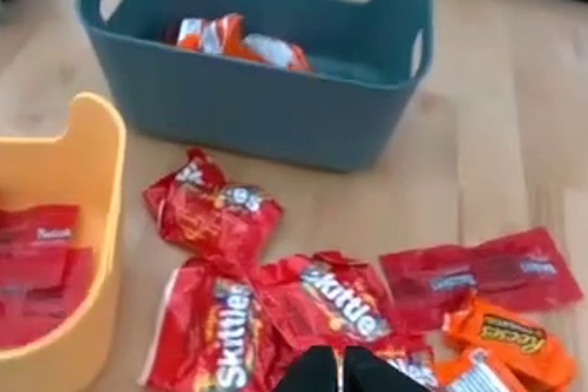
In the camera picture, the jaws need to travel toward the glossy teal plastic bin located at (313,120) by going up.
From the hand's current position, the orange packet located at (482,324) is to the right.
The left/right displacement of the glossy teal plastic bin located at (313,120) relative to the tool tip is 0.2 cm to the left.
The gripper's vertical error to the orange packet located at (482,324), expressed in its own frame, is 6.4 cm down.
